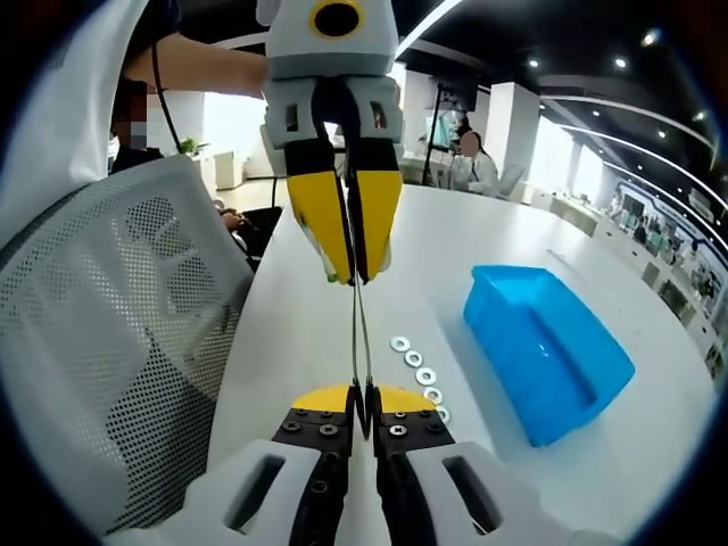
Query: Which has the lower depth value, the spot at pixel column 399, row 429 or the spot at pixel column 363, row 446?
Result: spot at pixel column 399, row 429
Query: Which has the lower depth value, the spot at pixel column 502, row 123 or the spot at pixel column 333, row 218?
Result: spot at pixel column 333, row 218
Query: Which has the lower depth value, the spot at pixel column 297, row 142 or the spot at pixel column 456, row 221?
Result: spot at pixel column 297, row 142
Query: distance the spot at pixel column 502, row 123 and the spot at pixel column 399, row 429
[mm] Digits only.
Result: 4670
Query: How much distance separates the camera from the spot at pixel column 411, row 97 (mm)? Digits only.
Result: 3169
Query: The spot at pixel column 333, row 218 and the spot at pixel column 297, row 142: distance (mm)? Digits only.
Result: 44
